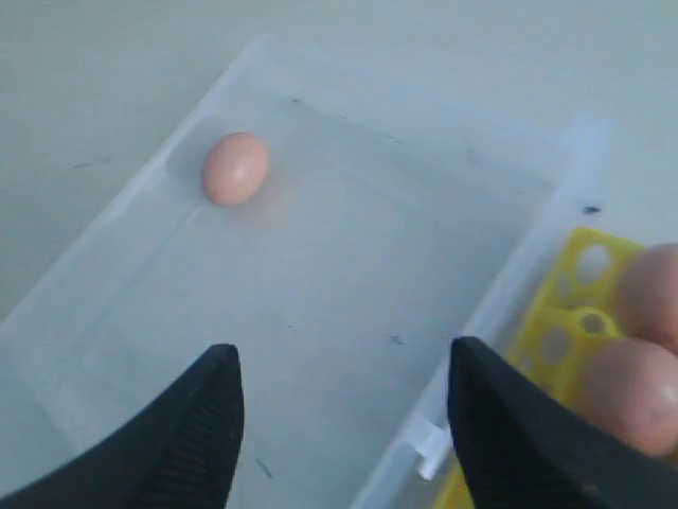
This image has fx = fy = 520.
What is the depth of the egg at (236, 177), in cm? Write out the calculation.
Physical span ≈ 4.9 cm
Endpoints: (236, 133), (236, 205)
Span in the image = 205 - 133 = 72 px
Distance = focal length × physical span / span in the image = 520 × 4.9 / 72 = 35.4 cm
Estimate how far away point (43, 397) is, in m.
0.360
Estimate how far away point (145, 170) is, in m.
0.430
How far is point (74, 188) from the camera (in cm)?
44.6
